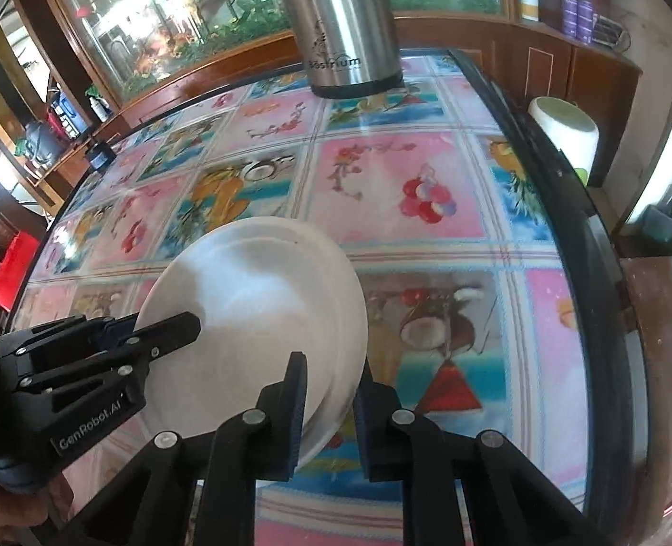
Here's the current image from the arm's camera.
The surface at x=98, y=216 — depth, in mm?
329 millimeters
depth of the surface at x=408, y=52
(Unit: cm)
37 centimeters
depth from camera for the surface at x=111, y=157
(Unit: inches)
18 inches
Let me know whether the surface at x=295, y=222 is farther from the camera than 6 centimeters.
yes
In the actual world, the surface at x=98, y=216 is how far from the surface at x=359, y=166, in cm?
39 centimeters
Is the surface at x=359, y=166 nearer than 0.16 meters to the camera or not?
no
